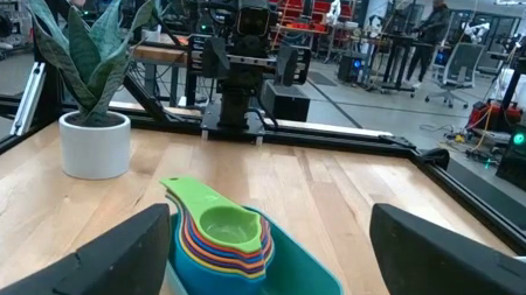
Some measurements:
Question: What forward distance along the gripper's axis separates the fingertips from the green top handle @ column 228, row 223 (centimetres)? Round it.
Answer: 19 cm.

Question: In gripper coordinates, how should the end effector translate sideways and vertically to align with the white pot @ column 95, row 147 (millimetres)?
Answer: Left: 204 mm and down: 100 mm.

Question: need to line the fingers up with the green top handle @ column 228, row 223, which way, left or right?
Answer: Left.

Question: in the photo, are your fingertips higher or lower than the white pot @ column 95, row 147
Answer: Lower.

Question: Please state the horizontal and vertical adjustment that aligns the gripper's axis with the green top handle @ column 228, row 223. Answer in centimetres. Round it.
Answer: Left: 2 cm and down: 10 cm.

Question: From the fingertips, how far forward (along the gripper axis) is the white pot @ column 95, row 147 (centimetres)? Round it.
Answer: 38 cm.

